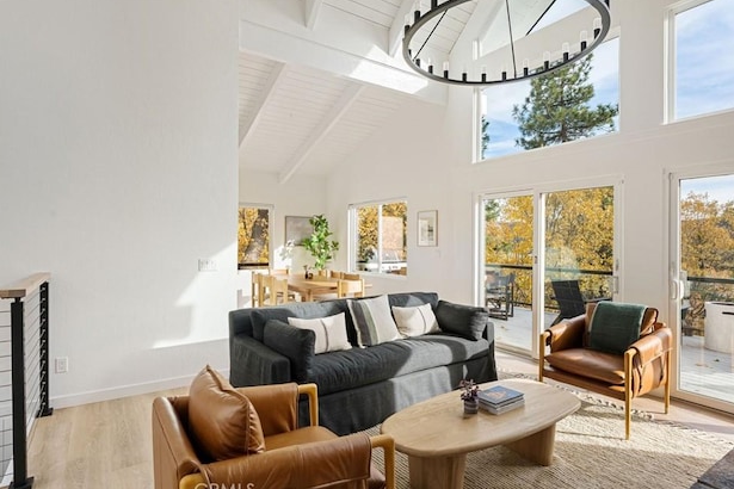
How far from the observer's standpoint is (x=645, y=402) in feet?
11.4

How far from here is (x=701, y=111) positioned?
340 centimetres

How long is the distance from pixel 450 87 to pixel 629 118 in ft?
8.35

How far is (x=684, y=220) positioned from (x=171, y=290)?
14.8 ft

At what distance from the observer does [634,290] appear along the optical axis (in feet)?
12.4

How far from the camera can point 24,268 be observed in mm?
3219

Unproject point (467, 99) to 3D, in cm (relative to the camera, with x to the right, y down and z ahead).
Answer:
(132, -191, 550)

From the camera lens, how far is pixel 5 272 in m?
3.16

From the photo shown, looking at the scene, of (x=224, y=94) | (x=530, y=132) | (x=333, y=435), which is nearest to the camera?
(x=333, y=435)

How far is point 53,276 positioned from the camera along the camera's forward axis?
3.32m

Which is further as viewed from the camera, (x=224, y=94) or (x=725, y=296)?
(x=224, y=94)

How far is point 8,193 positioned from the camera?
125 inches

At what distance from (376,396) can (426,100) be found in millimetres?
4187

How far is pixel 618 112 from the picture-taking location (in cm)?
394

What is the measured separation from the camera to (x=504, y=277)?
201 inches

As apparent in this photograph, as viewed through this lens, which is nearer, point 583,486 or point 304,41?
point 583,486

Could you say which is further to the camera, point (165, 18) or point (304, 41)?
point (304, 41)

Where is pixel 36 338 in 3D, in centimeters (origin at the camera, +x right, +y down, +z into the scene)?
(-255, 72, 325)

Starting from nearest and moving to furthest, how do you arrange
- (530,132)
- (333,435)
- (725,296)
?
(333,435) < (725,296) < (530,132)

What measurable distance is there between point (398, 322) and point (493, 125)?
2937mm

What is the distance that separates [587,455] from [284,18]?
4.71 m

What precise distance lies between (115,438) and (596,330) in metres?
3.75

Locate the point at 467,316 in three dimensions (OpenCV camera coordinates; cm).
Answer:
(91, 66, 378)
